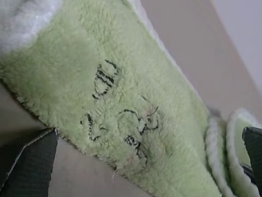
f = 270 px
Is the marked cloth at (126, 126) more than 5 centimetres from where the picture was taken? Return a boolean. True
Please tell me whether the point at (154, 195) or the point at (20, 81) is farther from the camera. The point at (154, 195).
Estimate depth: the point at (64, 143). 10.5 centimetres.
